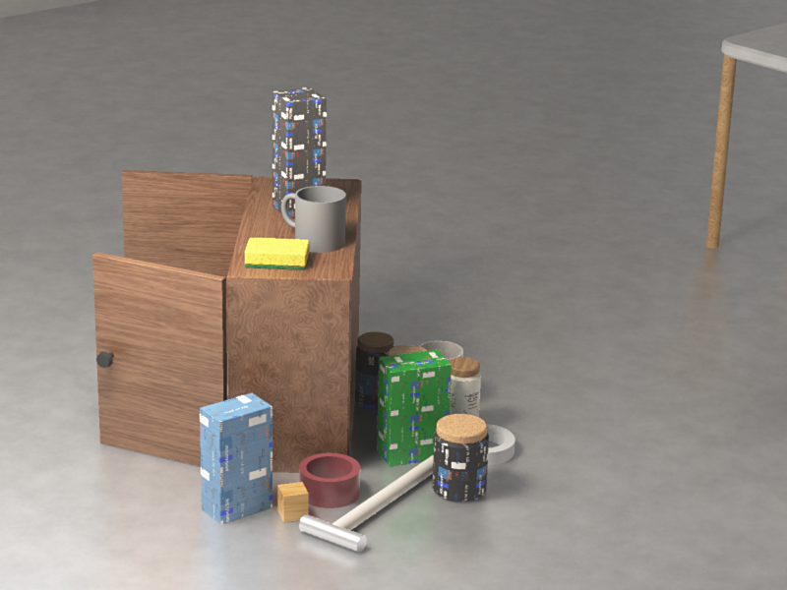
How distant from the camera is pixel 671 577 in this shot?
2.907m

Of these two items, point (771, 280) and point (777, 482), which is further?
point (771, 280)

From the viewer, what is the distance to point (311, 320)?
308.1 cm

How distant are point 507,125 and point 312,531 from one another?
7.141 ft

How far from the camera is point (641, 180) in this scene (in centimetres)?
458.9

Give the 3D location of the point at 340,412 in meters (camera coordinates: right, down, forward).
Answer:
(-0.086, 0.192, 3.144)

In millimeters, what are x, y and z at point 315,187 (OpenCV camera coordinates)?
(-130, -180, 3204)

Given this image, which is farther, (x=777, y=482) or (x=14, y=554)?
(x=777, y=482)

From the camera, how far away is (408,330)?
3.737 metres

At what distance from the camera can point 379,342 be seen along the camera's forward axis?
3.373 m

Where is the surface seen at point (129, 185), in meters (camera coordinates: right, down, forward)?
(-0.484, -0.201, 3.519)

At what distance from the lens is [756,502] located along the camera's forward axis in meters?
3.129

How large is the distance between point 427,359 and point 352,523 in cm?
34.0

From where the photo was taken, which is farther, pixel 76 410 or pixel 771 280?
pixel 771 280

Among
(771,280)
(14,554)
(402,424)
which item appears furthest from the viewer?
(771,280)

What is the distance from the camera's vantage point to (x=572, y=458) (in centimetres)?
325.8

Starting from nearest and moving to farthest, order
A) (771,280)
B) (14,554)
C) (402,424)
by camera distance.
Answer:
1. (14,554)
2. (402,424)
3. (771,280)

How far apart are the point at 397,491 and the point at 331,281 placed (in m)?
0.357

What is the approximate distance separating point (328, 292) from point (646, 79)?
2.535 meters

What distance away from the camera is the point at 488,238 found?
4.209 m

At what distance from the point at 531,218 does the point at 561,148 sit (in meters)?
0.515

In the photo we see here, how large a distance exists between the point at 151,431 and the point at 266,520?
29.7 cm

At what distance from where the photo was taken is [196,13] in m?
5.942
